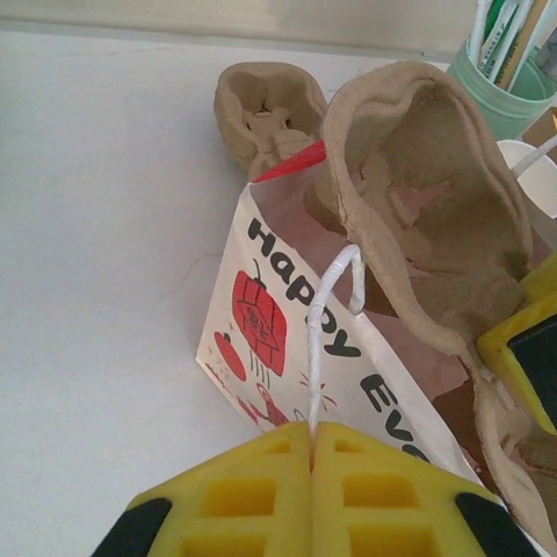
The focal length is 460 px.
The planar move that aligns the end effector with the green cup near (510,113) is 192 millimetres to the right and 26 millimetres up.
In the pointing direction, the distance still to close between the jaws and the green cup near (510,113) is 393 millimetres.
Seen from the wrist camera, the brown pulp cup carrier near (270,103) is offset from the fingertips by 42 millimetres to the left.
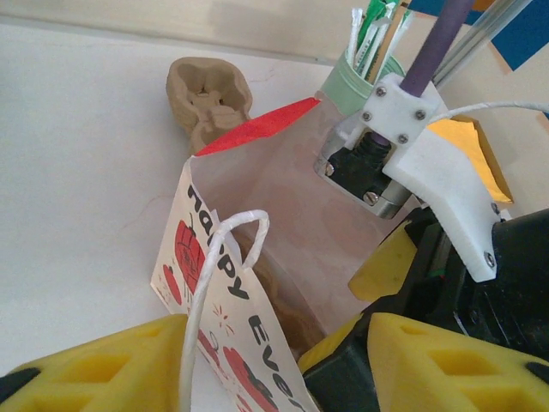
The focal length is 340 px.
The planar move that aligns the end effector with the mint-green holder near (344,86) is 93 millimetres to the right and 18 millimetres up.
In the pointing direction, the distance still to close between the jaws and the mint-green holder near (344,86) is 433 millimetres.
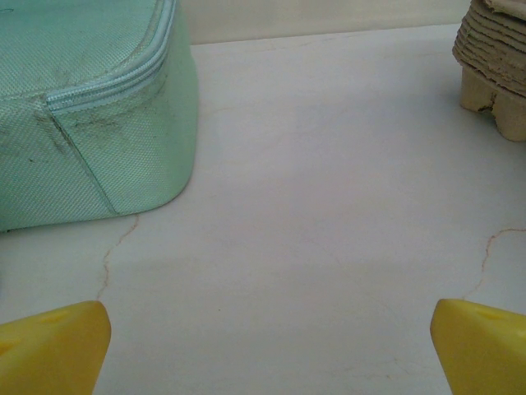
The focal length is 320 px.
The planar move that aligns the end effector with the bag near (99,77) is 78 millimetres to the left and 57 millimetres up.
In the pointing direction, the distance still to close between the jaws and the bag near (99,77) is 87 millimetres.
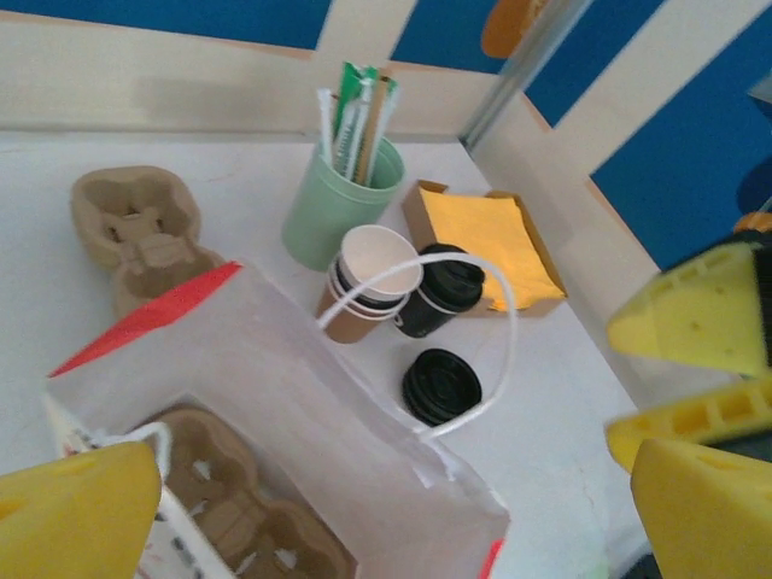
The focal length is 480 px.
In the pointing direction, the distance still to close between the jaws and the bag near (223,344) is 215 millimetres.
